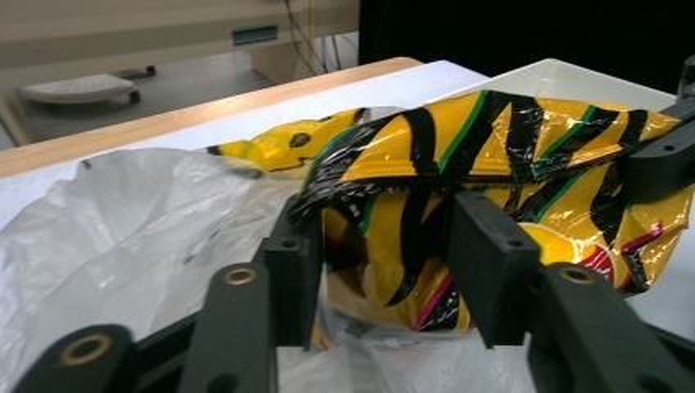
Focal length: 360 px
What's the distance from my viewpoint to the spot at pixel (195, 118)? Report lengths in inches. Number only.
18.9
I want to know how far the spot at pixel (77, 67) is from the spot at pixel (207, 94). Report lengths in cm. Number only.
64.9
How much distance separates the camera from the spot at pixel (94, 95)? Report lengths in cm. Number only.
153.4
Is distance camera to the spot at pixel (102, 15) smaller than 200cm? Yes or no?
Yes
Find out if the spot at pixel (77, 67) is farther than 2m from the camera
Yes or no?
No
